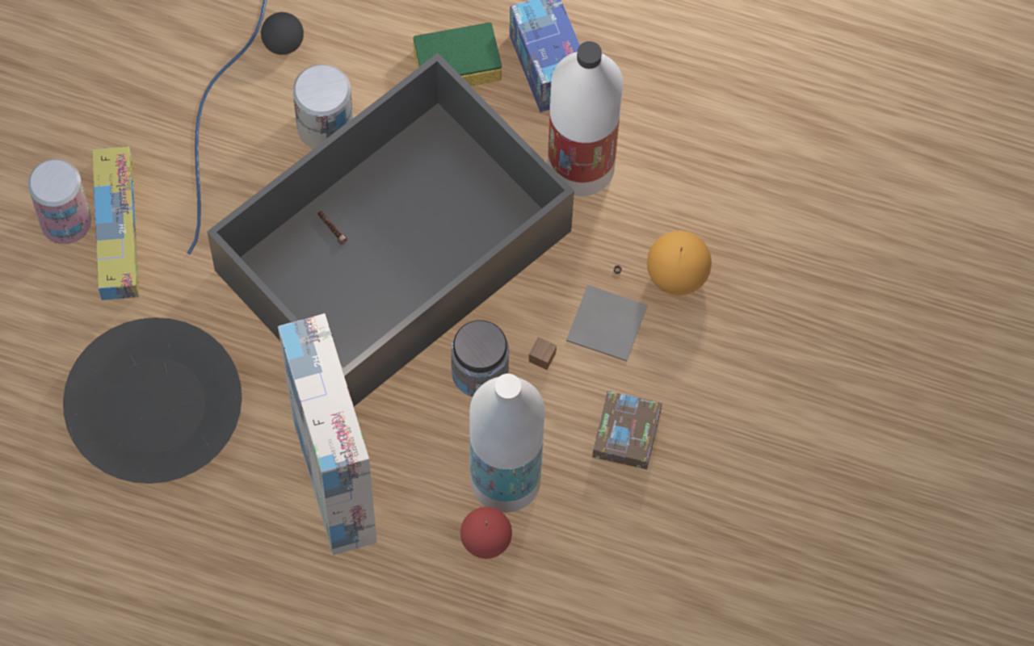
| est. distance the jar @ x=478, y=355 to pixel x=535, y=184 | 1 foot |
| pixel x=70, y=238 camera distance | 13 feet |
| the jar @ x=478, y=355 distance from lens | 12 feet |
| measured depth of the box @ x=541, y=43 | 13 feet |
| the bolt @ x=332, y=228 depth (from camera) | 13 feet |
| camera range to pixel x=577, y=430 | 12 feet |
